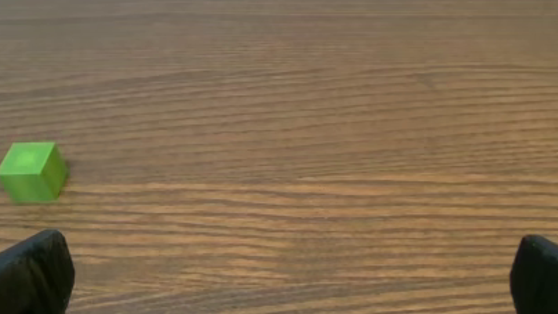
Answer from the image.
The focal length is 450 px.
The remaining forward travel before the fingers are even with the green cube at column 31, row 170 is 14.5 cm.
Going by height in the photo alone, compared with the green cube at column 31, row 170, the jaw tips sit lower.
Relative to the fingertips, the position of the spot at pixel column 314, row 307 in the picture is lower.
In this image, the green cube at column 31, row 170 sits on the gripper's left.
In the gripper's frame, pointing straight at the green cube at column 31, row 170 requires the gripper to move down.
